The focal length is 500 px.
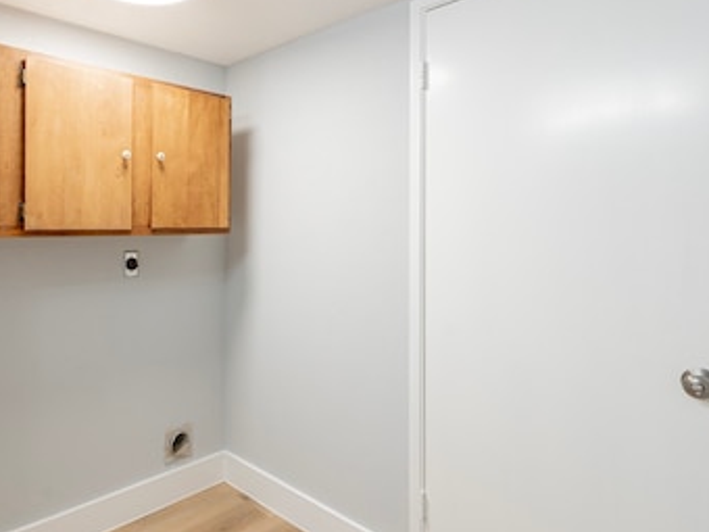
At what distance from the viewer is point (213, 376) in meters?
2.58

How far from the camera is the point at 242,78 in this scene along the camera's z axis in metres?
2.46

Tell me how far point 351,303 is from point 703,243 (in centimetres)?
110

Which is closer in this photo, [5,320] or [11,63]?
[11,63]

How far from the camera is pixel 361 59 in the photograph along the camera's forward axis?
205cm

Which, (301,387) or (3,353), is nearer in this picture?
(3,353)

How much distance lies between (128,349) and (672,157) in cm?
205

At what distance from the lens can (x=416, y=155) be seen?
6.29ft

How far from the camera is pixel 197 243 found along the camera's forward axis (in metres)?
2.44

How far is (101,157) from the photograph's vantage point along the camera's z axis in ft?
5.44

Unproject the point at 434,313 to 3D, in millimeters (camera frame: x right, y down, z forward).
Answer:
(249, 166, 1926)

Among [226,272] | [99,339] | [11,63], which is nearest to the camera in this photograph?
[11,63]

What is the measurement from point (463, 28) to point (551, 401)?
1.23 meters

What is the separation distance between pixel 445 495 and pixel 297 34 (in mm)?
1932

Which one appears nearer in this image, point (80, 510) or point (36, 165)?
point (36, 165)

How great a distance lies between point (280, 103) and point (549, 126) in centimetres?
117

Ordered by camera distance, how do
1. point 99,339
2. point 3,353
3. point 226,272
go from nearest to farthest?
point 3,353, point 99,339, point 226,272

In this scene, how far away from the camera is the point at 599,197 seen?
1.61 meters

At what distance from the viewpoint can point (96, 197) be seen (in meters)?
1.66

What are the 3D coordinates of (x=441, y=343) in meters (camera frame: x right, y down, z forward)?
(0.27, 0.27, 1.92)

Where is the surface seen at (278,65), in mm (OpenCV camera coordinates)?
(-378, -946, 2314)

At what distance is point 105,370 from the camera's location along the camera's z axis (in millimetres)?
2074

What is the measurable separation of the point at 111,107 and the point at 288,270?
3.49 feet
